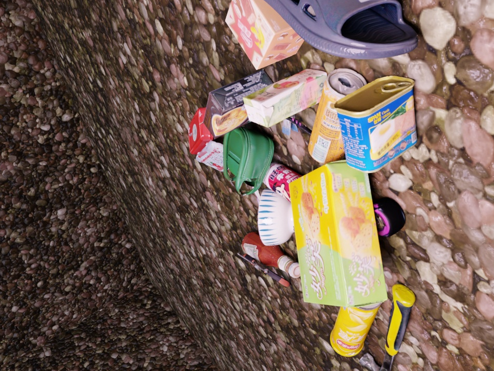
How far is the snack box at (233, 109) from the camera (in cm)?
86.4
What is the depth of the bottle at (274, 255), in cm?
113.9
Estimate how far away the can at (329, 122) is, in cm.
68.8
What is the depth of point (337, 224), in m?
0.712
